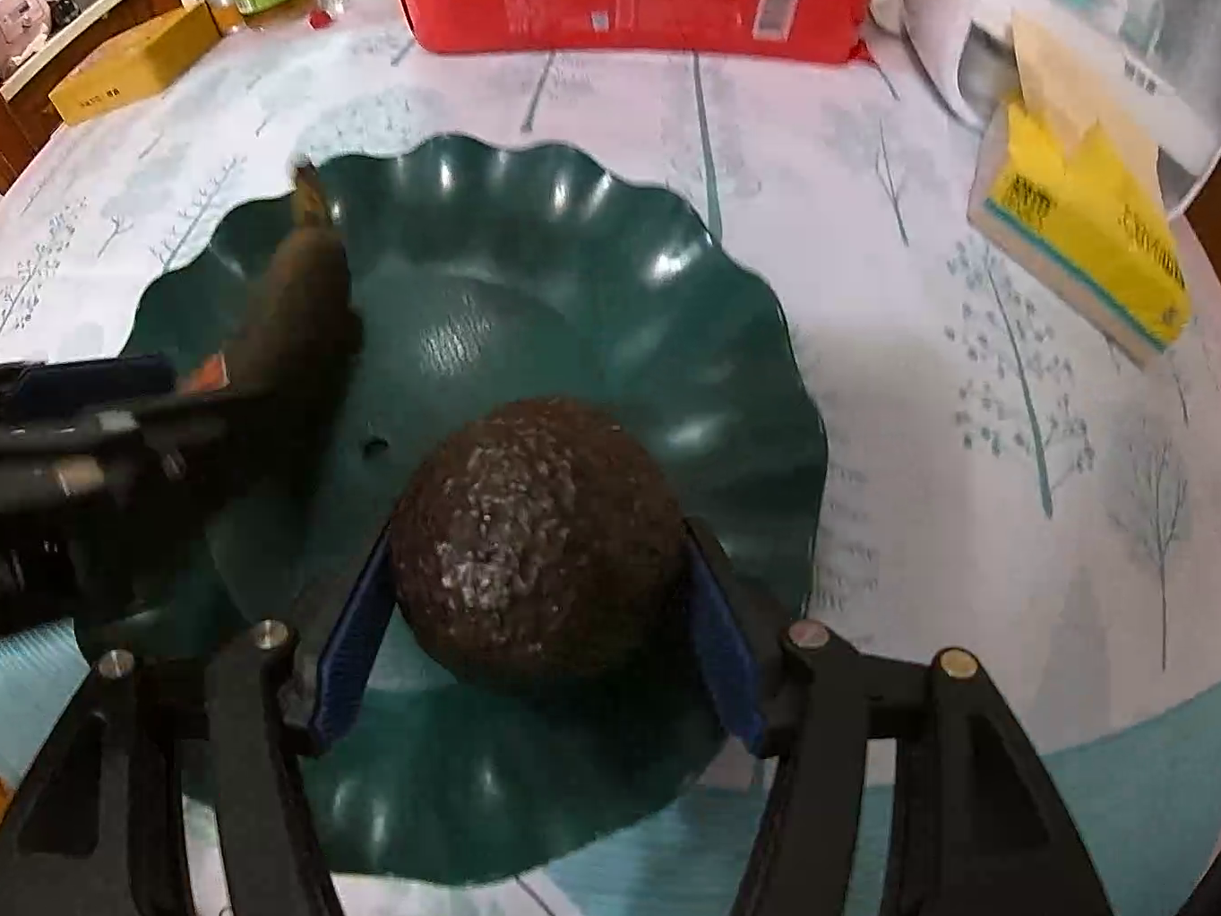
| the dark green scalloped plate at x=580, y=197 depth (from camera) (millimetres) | 183 |
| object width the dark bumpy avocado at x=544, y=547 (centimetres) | 5.6 |
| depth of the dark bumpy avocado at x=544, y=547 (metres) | 0.086 |
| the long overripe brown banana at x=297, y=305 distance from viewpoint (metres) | 0.146 |
